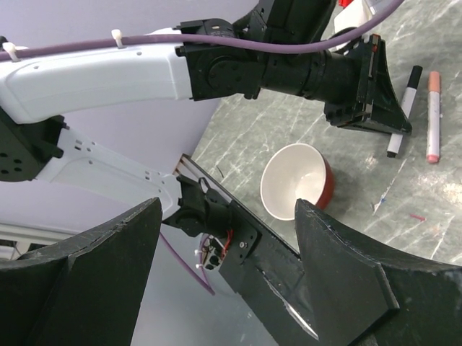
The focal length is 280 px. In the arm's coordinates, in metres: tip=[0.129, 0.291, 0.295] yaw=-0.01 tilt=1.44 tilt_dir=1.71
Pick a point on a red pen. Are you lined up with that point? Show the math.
Red pen: pixel (432, 115)
Where the gripper would land if lowered straight down: (420, 269)
Offset right in the image ≈ 0.066 m
Offset up in the image ≈ 0.173 m
Image right, in the arm's axes = (cos(yaw), sin(yaw)) = (cos(-0.01), sin(-0.01)) = (1.000, -0.010)
Image up, in the arm's axes = (-sin(yaw), cos(yaw)) = (0.010, 1.000)
Move = offset right · image right + offset up · image up = 0.066 · (1.000, -0.010) + 0.173 · (0.010, 1.000) = (0.068, 0.172) m
Target = tip + move = (0.129, 0.291) + (0.068, 0.172) = (0.197, 0.463) m
Length of the move = √(0.068² + 0.172²) = 0.185 m
Lined up (within 0.02 m)? 0.185 ≥ 0.02, so no
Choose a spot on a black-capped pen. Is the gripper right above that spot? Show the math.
Black-capped pen: pixel (409, 96)
Where the gripper would land if lowered straight down: (420, 269)
Offset right in the image ≈ 0.053 m (measured parallel to the ground, though from here the point appears left of the landing spot)
Offset up in the image ≈ 0.204 m
Image right, in the arm's axes = (cos(yaw), sin(yaw)) = (cos(-0.01), sin(-0.01)) = (1.000, -0.010)
Image up, in the arm's axes = (-sin(yaw), cos(yaw)) = (0.010, 1.000)
Move = offset right · image right + offset up · image up = 0.053 · (1.000, -0.010) + 0.204 · (0.010, 1.000) = (0.055, 0.203) m
Target = tip + move = (0.129, 0.291) + (0.055, 0.203) = (0.184, 0.494) m
Length of the move = √(0.055² + 0.203²) = 0.210 m
Lined up (within 0.02 m)? 0.210 ≥ 0.02, so no
